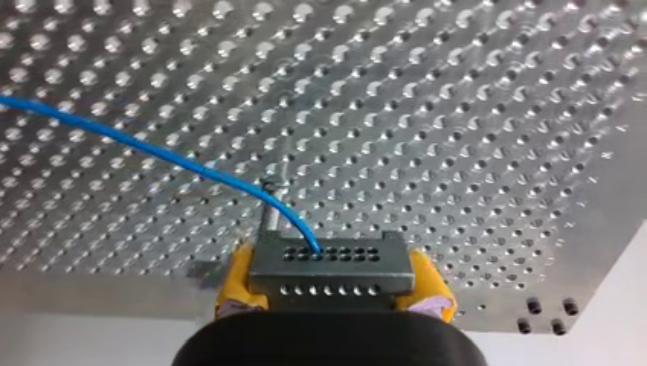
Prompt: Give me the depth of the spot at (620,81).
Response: 0.25 metres

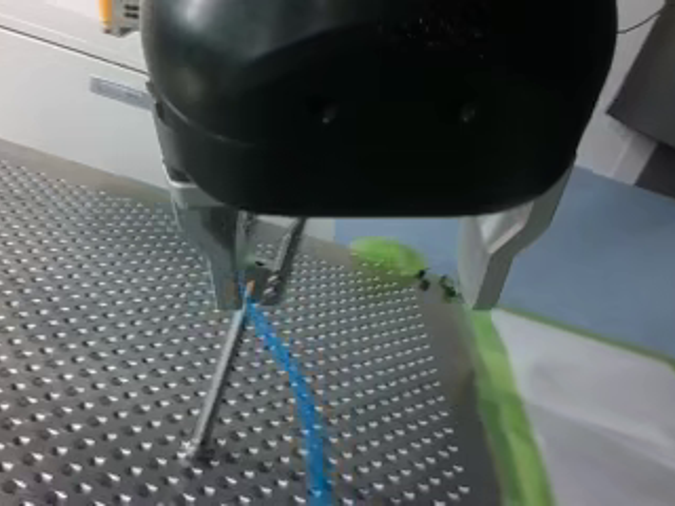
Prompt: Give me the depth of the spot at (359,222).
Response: 0.89 metres

